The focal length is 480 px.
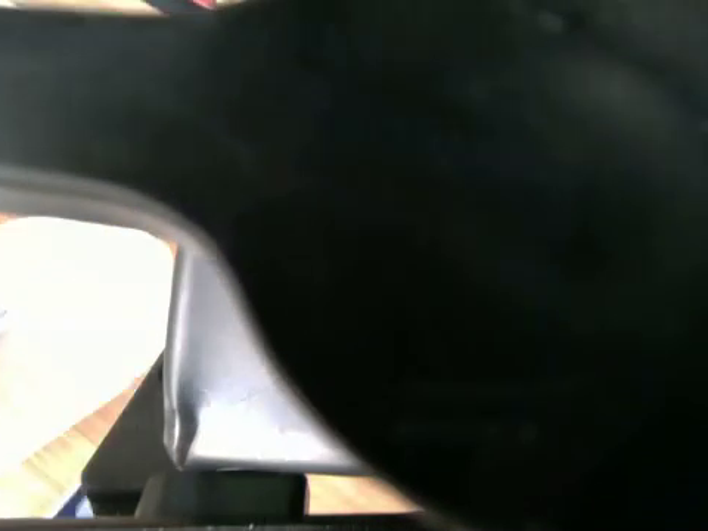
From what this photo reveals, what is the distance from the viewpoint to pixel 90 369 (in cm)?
49.0

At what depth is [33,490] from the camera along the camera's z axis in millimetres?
405

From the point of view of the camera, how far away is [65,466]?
16.43 inches

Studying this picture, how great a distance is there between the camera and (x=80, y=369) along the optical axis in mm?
484

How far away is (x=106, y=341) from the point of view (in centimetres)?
50.6

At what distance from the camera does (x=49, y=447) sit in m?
0.434

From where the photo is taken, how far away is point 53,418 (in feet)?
1.500

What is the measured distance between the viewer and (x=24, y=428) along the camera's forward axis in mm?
437
